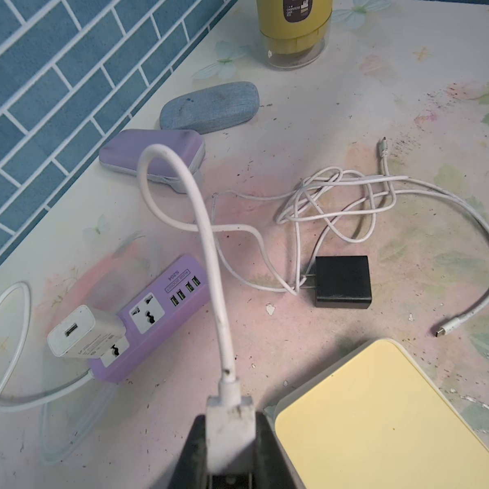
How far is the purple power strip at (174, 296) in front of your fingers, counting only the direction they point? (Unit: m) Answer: 0.192 m
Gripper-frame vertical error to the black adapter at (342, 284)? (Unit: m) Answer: down 0.051 m
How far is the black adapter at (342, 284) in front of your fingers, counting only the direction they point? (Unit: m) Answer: 0.167 m
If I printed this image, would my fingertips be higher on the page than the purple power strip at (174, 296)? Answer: no
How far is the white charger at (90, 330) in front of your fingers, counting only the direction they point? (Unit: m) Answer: 0.133 m
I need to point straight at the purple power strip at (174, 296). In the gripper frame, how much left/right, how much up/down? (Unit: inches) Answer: left 2.4 in; down 3.2 in
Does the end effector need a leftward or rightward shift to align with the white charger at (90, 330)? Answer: left
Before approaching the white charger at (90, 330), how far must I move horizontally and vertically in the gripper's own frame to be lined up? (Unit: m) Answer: left 0.126 m; down 0.076 m
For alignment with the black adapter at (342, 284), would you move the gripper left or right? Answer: right
